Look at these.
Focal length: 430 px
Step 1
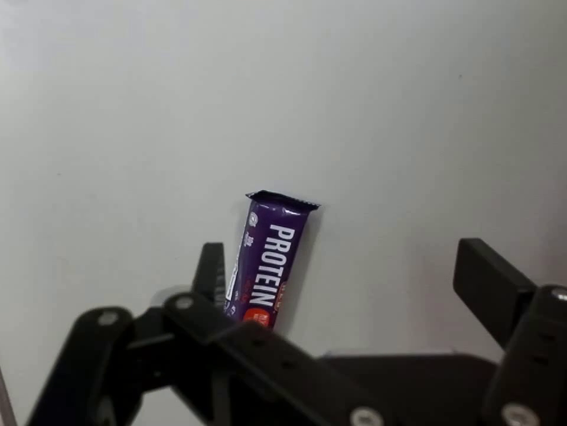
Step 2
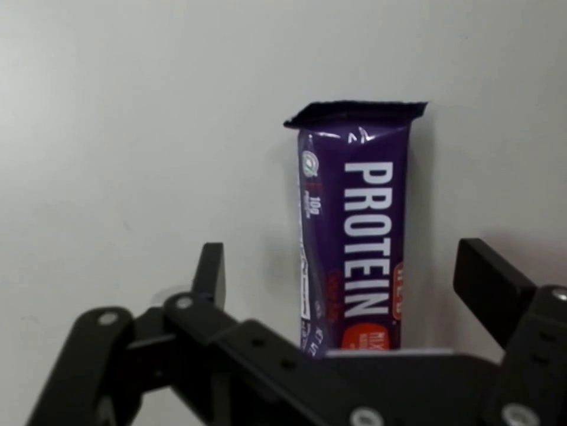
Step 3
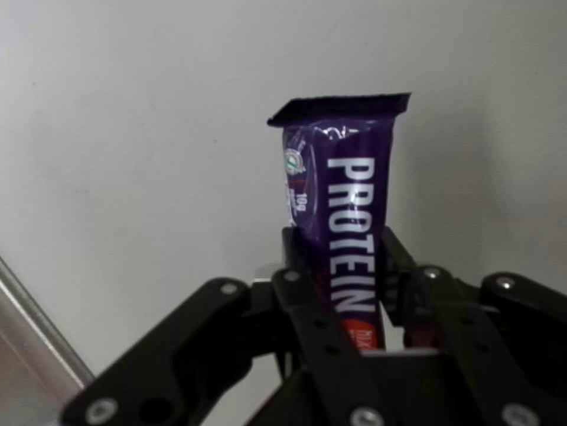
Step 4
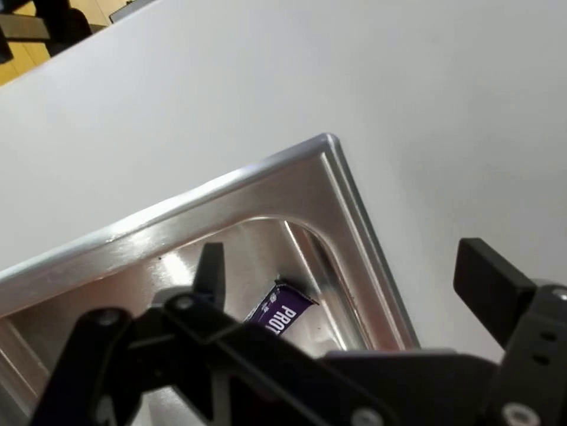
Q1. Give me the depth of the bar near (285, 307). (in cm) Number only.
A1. 32

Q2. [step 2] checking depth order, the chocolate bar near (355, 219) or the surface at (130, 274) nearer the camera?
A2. chocolate bar near (355, 219)

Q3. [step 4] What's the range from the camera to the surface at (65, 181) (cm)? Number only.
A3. 29

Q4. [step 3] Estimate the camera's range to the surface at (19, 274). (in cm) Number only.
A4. 24

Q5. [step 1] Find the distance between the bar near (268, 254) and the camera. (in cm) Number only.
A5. 29

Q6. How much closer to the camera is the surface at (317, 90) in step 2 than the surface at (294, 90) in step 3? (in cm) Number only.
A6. 6

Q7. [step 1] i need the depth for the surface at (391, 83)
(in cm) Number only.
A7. 28

